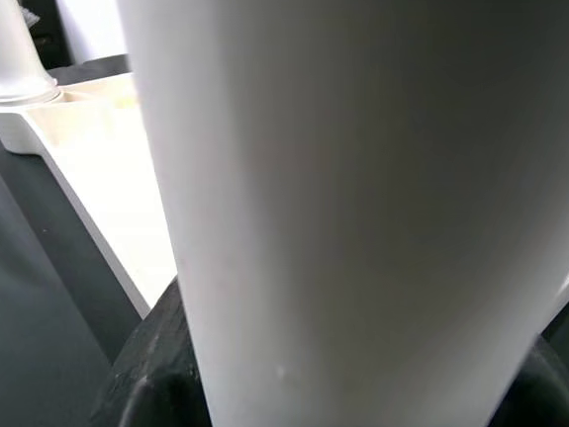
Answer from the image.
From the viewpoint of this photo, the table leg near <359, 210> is 5 centimetres away.
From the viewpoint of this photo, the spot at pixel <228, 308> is 6 centimetres away.
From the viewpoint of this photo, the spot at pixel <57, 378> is 15 centimetres away.
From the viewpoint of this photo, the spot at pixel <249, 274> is 5 centimetres away.
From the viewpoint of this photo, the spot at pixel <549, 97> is 4 centimetres away.
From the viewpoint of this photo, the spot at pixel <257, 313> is 6 centimetres away.
